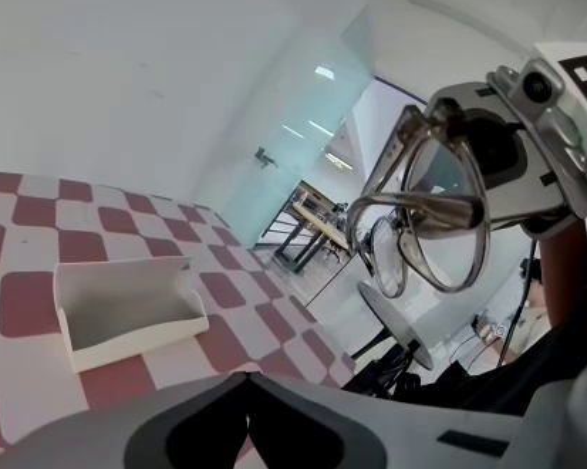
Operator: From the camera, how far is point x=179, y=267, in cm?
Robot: Close to 25.2 centimeters.
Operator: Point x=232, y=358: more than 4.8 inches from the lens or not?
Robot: yes
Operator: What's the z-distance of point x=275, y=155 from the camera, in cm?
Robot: Maybe 166.8 centimeters.
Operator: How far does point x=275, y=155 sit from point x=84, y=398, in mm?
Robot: Roughly 1749 millimeters in a straight line.
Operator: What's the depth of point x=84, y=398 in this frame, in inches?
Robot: 3.4 inches.
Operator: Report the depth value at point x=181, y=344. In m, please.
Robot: Roughly 0.202 meters from the viewpoint.
